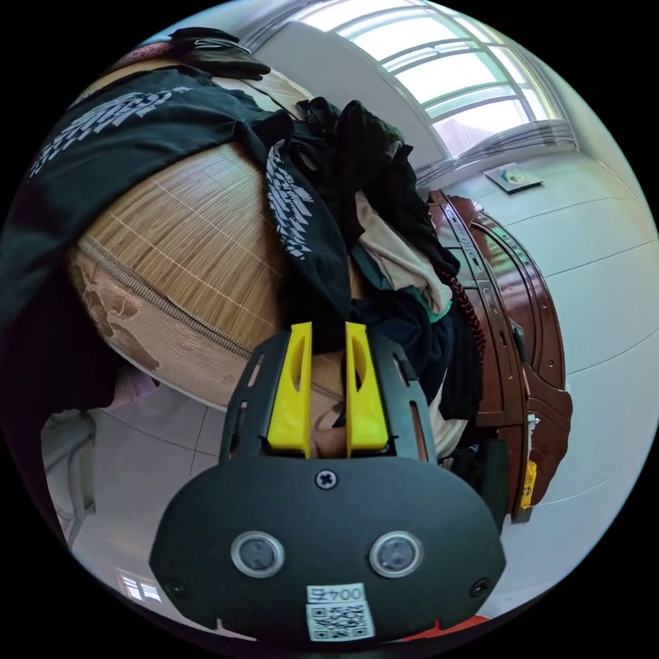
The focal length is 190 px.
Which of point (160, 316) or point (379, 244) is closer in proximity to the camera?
point (160, 316)

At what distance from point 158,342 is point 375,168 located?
0.599 m

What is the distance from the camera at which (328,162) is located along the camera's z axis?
0.373m

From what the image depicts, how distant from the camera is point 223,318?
7.47 inches

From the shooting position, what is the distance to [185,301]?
16.2 centimetres

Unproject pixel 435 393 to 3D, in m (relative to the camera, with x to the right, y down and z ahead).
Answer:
(0.221, 0.122, 0.367)

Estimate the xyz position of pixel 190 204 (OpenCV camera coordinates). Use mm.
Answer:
(-184, -171, 174)

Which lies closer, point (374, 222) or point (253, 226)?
point (253, 226)

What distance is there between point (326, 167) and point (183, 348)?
19.63 inches

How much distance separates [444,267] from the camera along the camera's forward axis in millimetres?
560

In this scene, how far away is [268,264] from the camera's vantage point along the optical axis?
251 millimetres

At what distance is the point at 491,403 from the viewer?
21.07 inches

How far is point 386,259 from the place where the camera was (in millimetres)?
408

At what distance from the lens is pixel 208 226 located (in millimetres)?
192

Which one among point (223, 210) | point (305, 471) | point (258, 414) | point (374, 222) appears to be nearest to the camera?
point (305, 471)

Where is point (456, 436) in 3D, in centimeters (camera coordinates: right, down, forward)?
(34.2, 27.8, 42.4)

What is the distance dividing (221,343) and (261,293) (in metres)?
0.082

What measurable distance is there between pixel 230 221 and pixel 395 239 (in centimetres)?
36.8

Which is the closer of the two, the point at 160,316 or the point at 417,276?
the point at 160,316

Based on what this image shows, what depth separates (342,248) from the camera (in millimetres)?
329

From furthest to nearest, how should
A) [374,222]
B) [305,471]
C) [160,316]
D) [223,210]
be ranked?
[374,222], [223,210], [160,316], [305,471]

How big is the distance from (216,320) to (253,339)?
0.153ft

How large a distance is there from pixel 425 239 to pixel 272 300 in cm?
56.9
